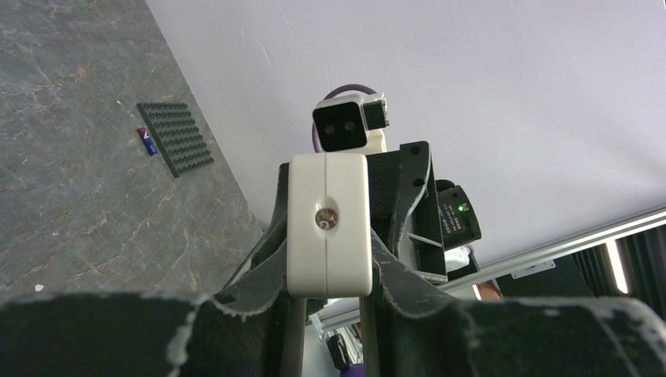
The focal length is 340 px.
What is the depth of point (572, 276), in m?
0.888
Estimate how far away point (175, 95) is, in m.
0.643
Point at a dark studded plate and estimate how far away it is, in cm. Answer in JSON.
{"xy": [174, 137], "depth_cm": 57.4}
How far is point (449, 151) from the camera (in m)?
0.767
